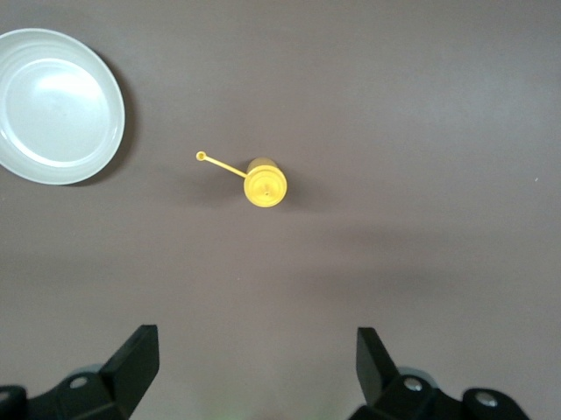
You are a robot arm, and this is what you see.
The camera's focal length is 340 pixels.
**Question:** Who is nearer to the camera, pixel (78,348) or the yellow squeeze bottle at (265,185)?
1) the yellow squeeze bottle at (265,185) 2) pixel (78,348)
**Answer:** 1) the yellow squeeze bottle at (265,185)

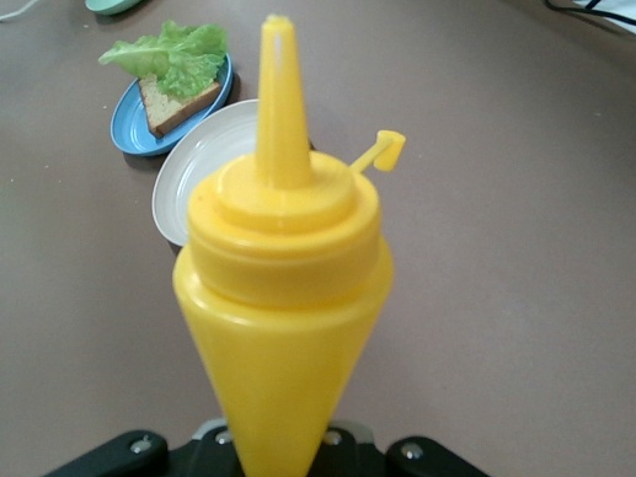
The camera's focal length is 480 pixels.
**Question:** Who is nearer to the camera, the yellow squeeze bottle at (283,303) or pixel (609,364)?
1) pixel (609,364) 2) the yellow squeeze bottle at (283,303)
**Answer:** 2) the yellow squeeze bottle at (283,303)

